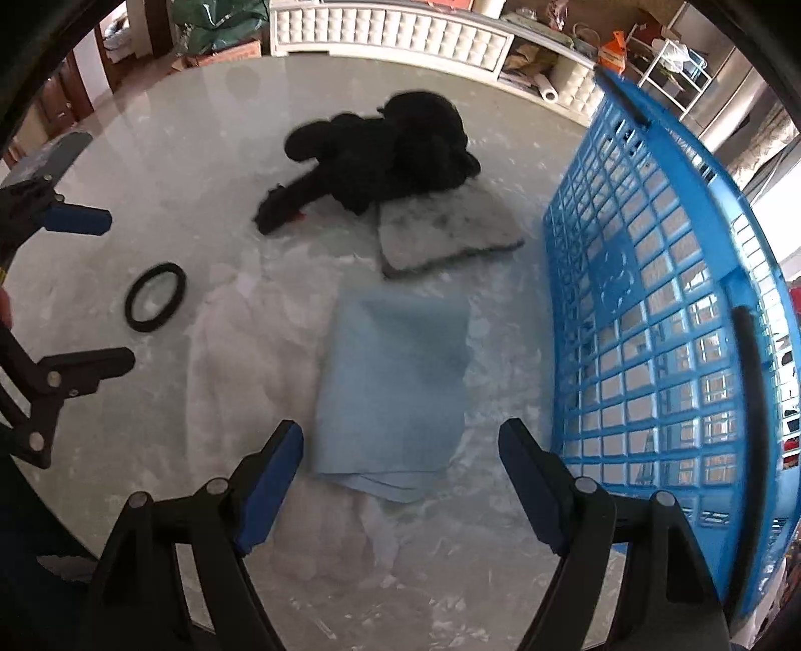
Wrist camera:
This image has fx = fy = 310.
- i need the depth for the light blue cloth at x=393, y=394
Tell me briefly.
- The camera is 12.4 centimetres from the light blue cloth at x=393, y=394.
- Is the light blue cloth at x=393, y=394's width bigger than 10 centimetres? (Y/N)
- N
